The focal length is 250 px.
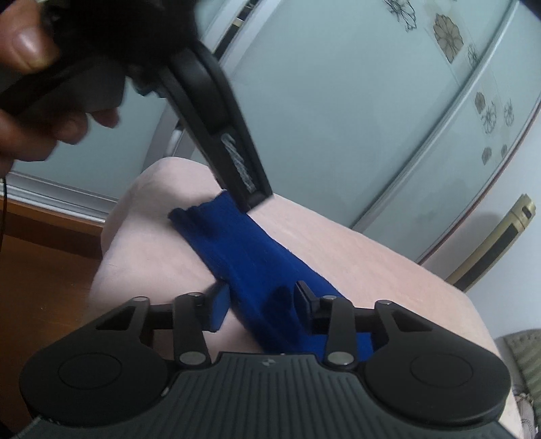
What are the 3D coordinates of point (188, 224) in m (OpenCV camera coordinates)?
(-0.058, -0.001, 0.173)

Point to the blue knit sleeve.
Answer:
(247, 257)

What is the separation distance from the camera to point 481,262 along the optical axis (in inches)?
36.42

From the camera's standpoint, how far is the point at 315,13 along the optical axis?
0.42m

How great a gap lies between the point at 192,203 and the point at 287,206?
0.478 feet

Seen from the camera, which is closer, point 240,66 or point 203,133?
point 203,133

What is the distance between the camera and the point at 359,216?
966mm

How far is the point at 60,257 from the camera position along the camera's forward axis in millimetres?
675

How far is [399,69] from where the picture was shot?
549 millimetres

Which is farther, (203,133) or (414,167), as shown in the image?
(414,167)

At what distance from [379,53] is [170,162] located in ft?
2.06

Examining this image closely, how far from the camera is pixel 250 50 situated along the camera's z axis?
45.6 centimetres

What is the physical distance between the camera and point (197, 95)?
97mm

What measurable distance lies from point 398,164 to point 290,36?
0.60m

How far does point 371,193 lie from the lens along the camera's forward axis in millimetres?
888

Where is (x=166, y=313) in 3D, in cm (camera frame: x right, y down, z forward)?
(-3.9, 3.3, 8.5)

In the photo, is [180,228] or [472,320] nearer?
[180,228]

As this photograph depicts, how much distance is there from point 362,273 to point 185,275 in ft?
0.78
